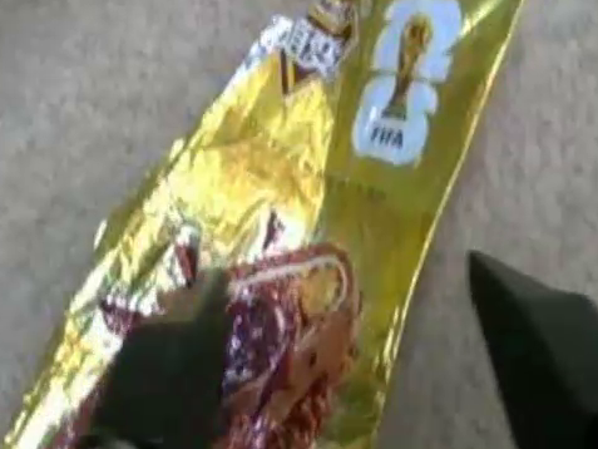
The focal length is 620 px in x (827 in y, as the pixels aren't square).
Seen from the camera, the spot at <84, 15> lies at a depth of 16 centimeters.
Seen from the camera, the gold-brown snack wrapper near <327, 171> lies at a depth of 13 centimeters.
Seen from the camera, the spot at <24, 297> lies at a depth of 14 centimeters.
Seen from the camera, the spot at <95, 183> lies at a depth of 15 centimeters.
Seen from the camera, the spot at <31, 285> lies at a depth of 14 centimeters.
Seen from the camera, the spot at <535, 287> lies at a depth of 11 centimeters.
